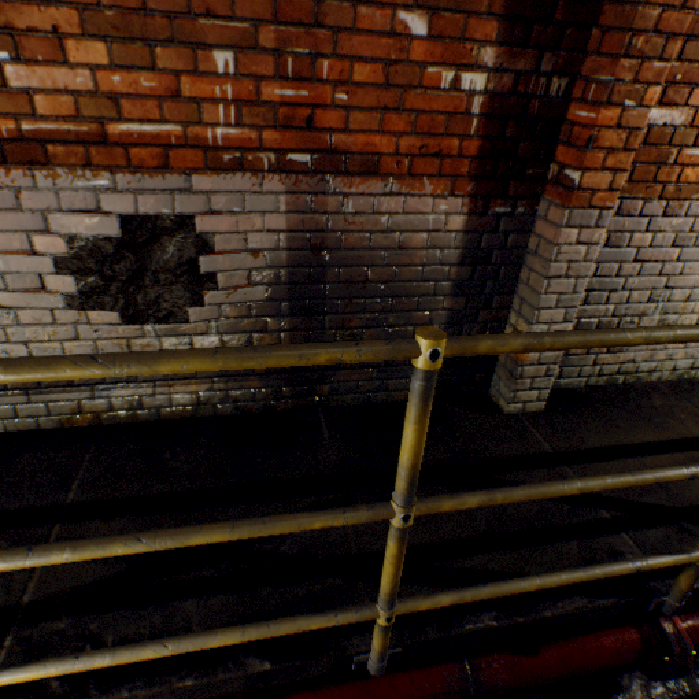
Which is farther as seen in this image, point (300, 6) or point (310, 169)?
point (310, 169)

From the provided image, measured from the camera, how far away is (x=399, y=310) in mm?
2513

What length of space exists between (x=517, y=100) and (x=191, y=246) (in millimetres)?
1669

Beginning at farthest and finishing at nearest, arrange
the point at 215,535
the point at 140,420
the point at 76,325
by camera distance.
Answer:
the point at 140,420
the point at 76,325
the point at 215,535

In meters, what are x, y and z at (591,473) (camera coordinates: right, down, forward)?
(1.30, 0.66, 2.39)

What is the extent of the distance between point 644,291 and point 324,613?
2703 millimetres

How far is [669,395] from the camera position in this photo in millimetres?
3109

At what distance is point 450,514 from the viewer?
6.87 ft

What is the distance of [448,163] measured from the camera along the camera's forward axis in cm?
213

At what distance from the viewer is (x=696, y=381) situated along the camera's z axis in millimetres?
3295

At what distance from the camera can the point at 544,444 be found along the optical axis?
257cm

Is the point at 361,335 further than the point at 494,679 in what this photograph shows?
Yes

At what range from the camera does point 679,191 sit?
2480mm

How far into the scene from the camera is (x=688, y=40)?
2.03m

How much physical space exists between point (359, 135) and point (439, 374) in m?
1.51

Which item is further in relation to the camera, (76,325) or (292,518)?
(76,325)

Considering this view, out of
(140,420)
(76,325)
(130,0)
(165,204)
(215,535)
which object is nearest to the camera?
(215,535)

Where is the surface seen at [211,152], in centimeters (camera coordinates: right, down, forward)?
(-60, -86, 189)

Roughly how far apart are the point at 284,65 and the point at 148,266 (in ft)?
3.48

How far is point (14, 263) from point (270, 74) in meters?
1.41

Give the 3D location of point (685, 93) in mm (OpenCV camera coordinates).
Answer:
(1675, -1276, 2176)

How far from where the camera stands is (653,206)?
2.50m

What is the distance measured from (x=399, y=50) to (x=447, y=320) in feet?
4.57
